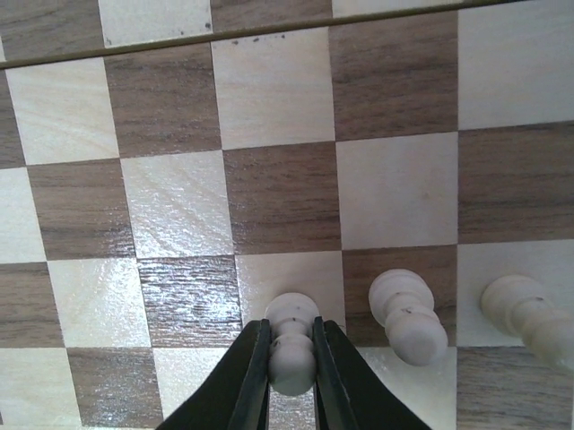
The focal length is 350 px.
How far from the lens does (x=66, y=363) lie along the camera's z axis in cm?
11.6

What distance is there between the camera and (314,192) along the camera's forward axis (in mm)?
95

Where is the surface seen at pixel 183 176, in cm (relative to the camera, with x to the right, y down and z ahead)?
(-2.9, -1.1, 9.9)

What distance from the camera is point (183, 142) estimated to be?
0.318ft

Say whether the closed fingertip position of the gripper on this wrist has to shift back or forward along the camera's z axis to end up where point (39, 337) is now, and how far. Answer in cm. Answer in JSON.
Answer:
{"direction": "forward", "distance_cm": 2.0}

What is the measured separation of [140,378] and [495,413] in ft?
0.358

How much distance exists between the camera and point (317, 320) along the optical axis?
90 millimetres

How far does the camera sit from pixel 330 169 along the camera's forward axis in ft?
0.306

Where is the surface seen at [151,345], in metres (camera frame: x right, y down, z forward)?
(-0.043, 0.042, 0.111)

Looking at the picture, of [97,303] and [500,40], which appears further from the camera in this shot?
[97,303]

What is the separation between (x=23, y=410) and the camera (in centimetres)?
12.2

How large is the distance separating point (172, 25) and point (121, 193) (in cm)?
4.8

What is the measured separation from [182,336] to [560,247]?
10.9 centimetres

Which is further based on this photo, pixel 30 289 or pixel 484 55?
pixel 30 289

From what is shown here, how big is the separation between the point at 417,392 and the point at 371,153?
0.071 m

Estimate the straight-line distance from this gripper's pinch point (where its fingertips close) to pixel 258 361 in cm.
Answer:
2.5

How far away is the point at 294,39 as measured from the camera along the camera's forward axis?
3.47 inches

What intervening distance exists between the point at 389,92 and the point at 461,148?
23mm

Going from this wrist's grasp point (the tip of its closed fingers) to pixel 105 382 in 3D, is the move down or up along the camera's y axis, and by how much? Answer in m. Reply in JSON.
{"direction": "down", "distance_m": 0.021}

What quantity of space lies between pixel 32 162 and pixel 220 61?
0.212 feet

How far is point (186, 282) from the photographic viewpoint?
0.105 metres

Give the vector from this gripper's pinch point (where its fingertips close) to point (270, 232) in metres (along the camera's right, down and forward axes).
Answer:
(-0.006, -0.029, 0.003)

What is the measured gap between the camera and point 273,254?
10.0cm

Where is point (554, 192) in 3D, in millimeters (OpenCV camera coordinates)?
(68, -6, 87)
